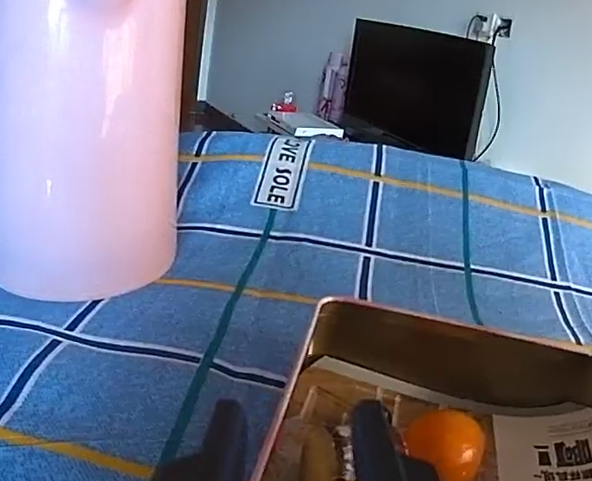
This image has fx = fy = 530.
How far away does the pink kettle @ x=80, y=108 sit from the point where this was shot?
25.7 centimetres, roughly.
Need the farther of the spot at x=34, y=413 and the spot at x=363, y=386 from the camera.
That's the spot at x=363, y=386.
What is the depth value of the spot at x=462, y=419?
Roughly 19.8 centimetres from the viewpoint.
